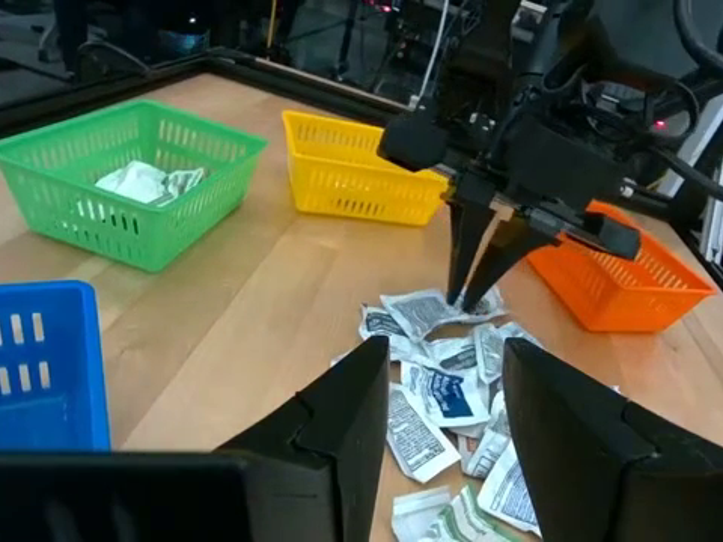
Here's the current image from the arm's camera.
relative to the camera, is the white packet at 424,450 farther or closer than the yellow bin at 353,185?
(A) farther (B) closer
Answer: B
Relative to the green bin at 54,158, which way is the yellow bin at 353,185 in the photo: right or left?
(A) left (B) right
Answer: B
For avoiding the blue bin at 5,339, which lateral direction is correct for the gripper?
(A) left (B) right
Answer: B
Along the horizontal axis of the image, is the blue bin at 5,339 left or right of the white packet?
(A) left (B) right
Answer: A
If the gripper travels 2 inches the way it's pointing, do its fingertips stop short of the point level with the blue bin at 5,339?
(A) No (B) Yes
Answer: B
